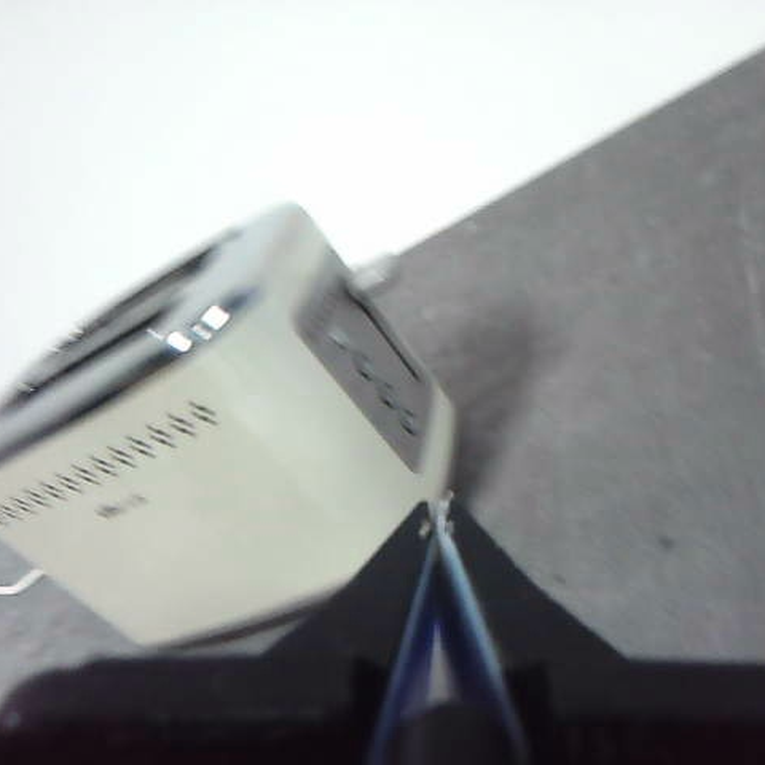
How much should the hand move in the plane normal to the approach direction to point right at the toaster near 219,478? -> left by 0.106 metres; down by 0.098 metres
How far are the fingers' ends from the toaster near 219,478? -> 0.249 metres
